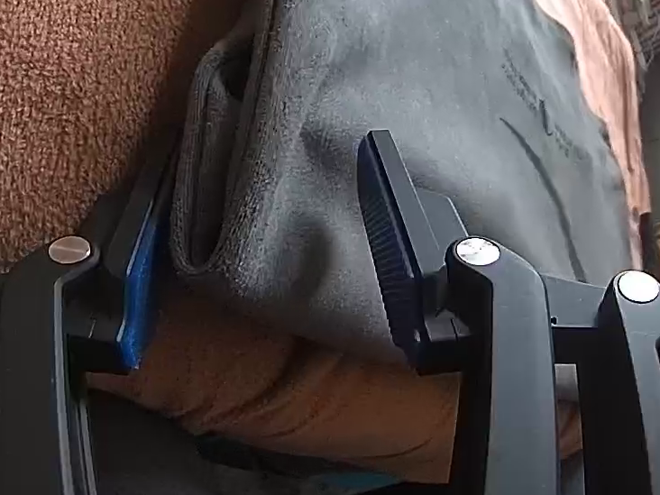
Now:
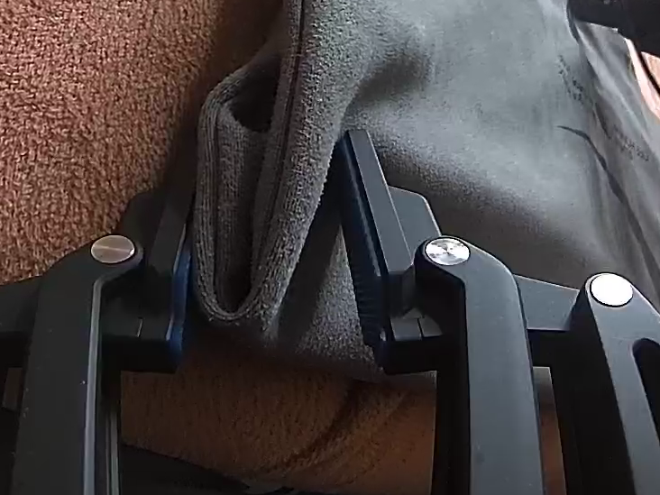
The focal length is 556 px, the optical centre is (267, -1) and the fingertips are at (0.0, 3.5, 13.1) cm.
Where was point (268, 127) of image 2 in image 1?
[242, 97]
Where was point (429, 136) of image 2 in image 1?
[391, 120]
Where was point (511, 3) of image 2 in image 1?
out of view
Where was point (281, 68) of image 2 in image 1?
[254, 44]
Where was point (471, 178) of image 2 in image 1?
[423, 165]
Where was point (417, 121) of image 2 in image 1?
[379, 104]
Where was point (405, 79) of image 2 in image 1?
[363, 62]
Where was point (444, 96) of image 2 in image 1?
[399, 80]
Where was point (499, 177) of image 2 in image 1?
[447, 165]
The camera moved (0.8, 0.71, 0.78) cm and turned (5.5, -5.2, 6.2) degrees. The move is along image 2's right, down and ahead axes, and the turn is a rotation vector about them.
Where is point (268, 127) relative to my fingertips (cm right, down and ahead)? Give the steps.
Same point in image 1: (242, 97)
Lens distortion: small
Without the rotation = (242, 97) rotated by (-5.5, 5.2, -6.2) degrees = (306, 153)
Shift in x = 306 − 268 = 38 px
Pixels from centre = 306 − 267 = 39 px
Depth = (focal length × move right − pixels from centre × move ahead) ÷ shift = (556 × 0.8 − 39 × 0.78) ÷ 38 = (444.8 − 30.42) ÷ 38 = 414.38 ÷ 38 = 10.9 cm
Right of the camera = (x − centre x) × depth ÷ focal length = (268 − 267) × 10.9 ÷ 556 = 0.0 cm
Down from the camera = (y − centre y) × depth ÷ focal length = (127 − (-1)) × 10.9 ÷ 556 = 2.5 cm
Offset = (right, down, depth) − fingertips = (0.0, 2.5, 10.9) − (0.0, 3.5, 13.1) = (0.0, -1.0, -2.2) cm
Between the fingers? maybe
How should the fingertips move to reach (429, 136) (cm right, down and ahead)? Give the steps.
Same point in image 1: (391, 120)
Lens distortion: too large to triangulate
Estimated depth ≈ 15.5 cm
Right of the camera ≈ 4.8 cm
Down from the camera ≈ 4.0 cm
Offset = (right, down, depth) − fingertips = (4.8, 4.0, 15.5) − (0.0, 3.5, 13.1) = (4.8, 0.5, 2.4) cm
Between the fingers? no
